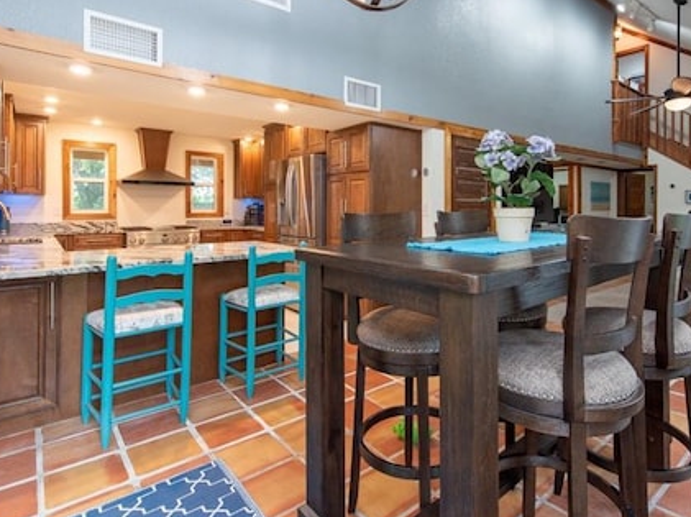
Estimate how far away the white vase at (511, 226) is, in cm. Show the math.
Opposite edges: (493, 214), (534, 214)
True span ≈ 16.5 cm
Span in the image = 534 − 493 = 41 px
Focal length ≈ 440 px
Distance from the camera = focal length × true span ÷ span in the image = 440 × 16.5 ÷ 41 = 177.1 cm
